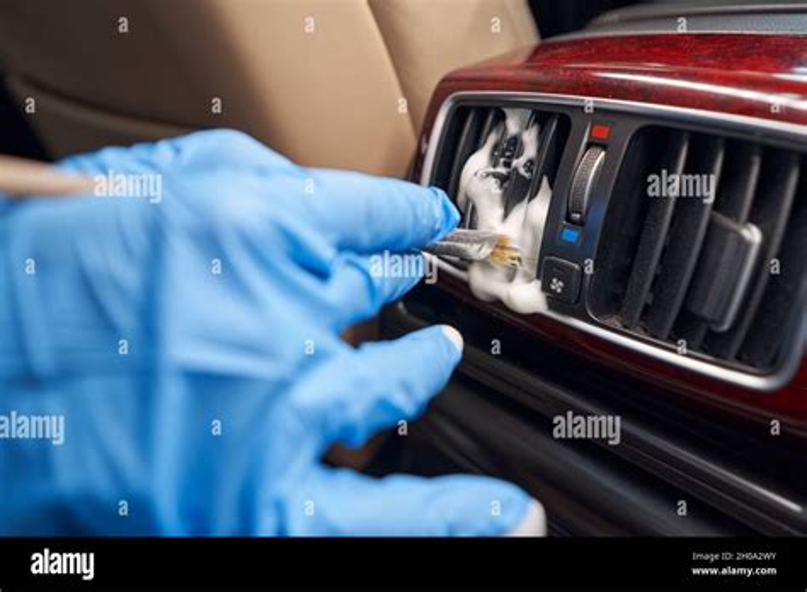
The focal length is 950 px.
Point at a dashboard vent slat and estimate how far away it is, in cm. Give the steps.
Location: (772, 239)
Edge pixels: (729, 356), (789, 152)
Size in pixels = sqrt((789 - 729)^2 + (356 - 152)^2) = 213 px
Physical size ≈ 5.5 cm
Depth = focal length * physical size / size in pixels = 950 * 5.5 / 213 = 24.5 cm
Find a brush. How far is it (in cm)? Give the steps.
Location: (479, 247)
Edge pixels: (426, 247), (520, 252)
Size in pixels = sqrt((520 - 426)^2 + (252 - 247)^2) = 94 px
Physical size ≈ 2.9 cm
Depth = focal length * physical size / size in pixels = 950 * 2.9 / 94 = 29.3 cm
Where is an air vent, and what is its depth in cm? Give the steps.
Location: (503, 150)
Edge pixels: (434, 162), (566, 140)
Size in pixels = sqrt((566 - 434)^2 + (162 - 140)^2) = 134 px
Physical size ≈ 4.3 cm
Depth = focal length * physical size / size in pixels = 950 * 4.3 / 134 = 30.5 cm
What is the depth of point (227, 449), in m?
0.22
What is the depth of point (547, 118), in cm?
29.3
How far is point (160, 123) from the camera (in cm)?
36.0
